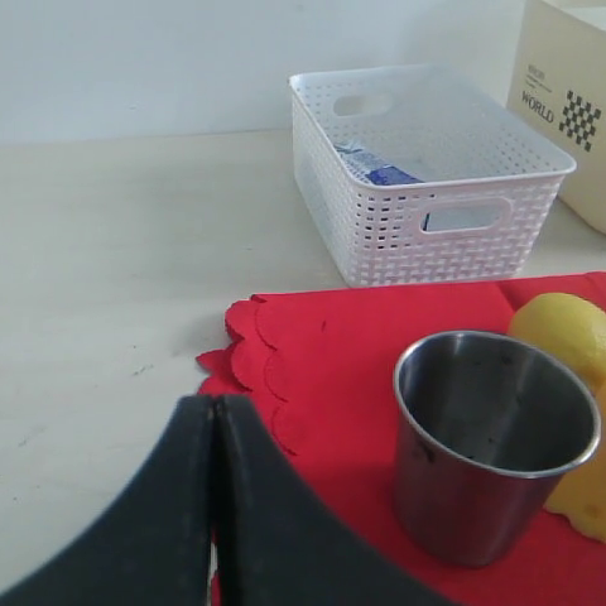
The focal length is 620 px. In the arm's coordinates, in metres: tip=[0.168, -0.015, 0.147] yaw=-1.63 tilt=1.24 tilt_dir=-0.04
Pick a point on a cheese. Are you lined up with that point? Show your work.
Cheese: at (586, 493)
Spot straight below the gripper: below the picture
Error right in the picture ≈ 0.164 m
Error up in the picture ≈ 0.087 m
Picture right, in the arm's axes = (cos(yaw), sin(yaw)) = (cos(-1.63), sin(-1.63)) = (-0.059, -0.998)
Picture up, in the arm's axes = (-sin(yaw), cos(yaw)) = (0.998, -0.059)
Move = error right × picture right + error up × picture up = 0.164 × (-0.059, -0.998) + 0.087 × (0.998, -0.059) = (0.077, -0.169) m
Goal = tip + move = (0.168, -0.015) + (0.077, -0.169) = (0.245, -0.184) m
Length of the move = √(0.077² + (-0.169)²) = 0.186 m
Lined up (within 0.02 m)? 0.186 ≥ 0.02, so no
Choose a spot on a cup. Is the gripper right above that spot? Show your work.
Cup: at (499, 419)
Spot straight below the gripper: below the picture
Error right in the picture ≈ 0.126 m
Error up in the picture ≈ 0.109 m
Picture right, in the arm's axes = (cos(yaw), sin(yaw)) = (cos(-1.63), sin(-1.63)) = (-0.059, -0.998)
Picture up, in the arm's axes = (-sin(yaw), cos(yaw)) = (0.998, -0.059)
Move = error right × picture right + error up × picture up = 0.126 × (-0.059, -0.998) + 0.109 × (0.998, -0.059) = (0.101, -0.132) m
Goal = tip + move = (0.168, -0.015) + (0.101, -0.132) = (0.269, -0.147) m
Length of the move = √(0.101² + (-0.132)²) = 0.166 m
Lined up (within 0.02 m)? 0.166 ≥ 0.02, so no
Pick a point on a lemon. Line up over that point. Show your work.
Lemon: at (563, 325)
Spot straight below the gripper: below the picture
Error right in the picture ≈ 0.176 m
Error up in the picture ≈ 0.164 m
Picture right, in the arm's axes = (cos(yaw), sin(yaw)) = (cos(-1.63), sin(-1.63)) = (-0.059, -0.998)
Picture up, in the arm's axes = (-sin(yaw), cos(yaw)) = (0.998, -0.059)
Move = error right × picture right + error up × picture up = 0.176 × (-0.059, -0.998) + 0.164 × (0.998, -0.059) = (0.153, -0.185) m
Goal = tip + move = (0.168, -0.015) + (0.153, -0.185) = (0.321, -0.200) m
Length of the move = √(0.153² + (-0.185)²) = 0.240 m
Already lined up (within 0.02 m)? 0.240 ≥ 0.02, so no
